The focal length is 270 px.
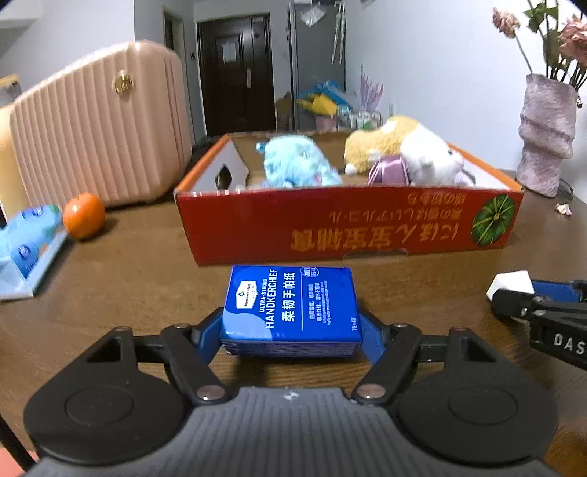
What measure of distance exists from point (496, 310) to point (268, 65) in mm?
4572

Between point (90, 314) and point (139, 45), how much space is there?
31.1 cm

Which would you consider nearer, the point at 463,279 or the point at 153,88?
the point at 463,279

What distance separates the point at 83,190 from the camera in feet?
1.040

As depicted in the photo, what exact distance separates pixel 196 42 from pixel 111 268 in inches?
183.16

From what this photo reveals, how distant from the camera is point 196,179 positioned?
0.233 m

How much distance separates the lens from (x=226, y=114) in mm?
4081

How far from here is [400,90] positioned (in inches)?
54.37

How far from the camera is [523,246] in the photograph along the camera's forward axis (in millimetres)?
237

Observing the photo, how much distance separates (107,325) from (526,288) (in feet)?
1.067

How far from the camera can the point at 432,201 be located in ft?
0.663

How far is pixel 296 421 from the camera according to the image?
0.165 feet

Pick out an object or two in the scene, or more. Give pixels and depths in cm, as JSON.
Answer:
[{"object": "fluffy blue plush toy", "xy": [297, 165], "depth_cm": 21.4}, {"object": "blue plastic-wrapped handkerchief pack", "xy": [292, 308], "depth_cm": 13.6}, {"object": "shallow red cardboard box", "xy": [349, 224], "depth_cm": 21.4}, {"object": "brown wooden table", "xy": [139, 264], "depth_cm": 24.1}]

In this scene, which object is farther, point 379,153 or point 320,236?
point 379,153

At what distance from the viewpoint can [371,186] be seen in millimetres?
194

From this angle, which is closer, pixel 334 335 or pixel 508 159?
pixel 334 335

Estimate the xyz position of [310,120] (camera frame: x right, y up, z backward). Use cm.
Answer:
(18.4, 127.4, -260.2)

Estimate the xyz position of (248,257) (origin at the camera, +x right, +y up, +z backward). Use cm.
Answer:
(-3.7, -1.1, -23.2)
